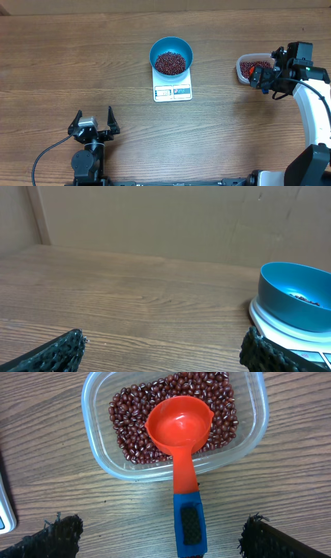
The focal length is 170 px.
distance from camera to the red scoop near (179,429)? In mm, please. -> Roughly 177 mm from the viewpoint.
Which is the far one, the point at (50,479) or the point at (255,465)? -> The point at (50,479) lies farther out.
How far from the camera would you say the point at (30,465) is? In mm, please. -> Around 246 mm.
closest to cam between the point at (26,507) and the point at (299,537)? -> I'd say the point at (299,537).
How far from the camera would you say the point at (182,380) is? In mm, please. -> The depth is 181 mm.
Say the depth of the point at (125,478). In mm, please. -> Somewhere near 155 mm.
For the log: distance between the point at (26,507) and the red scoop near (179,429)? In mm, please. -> Around 257 mm.
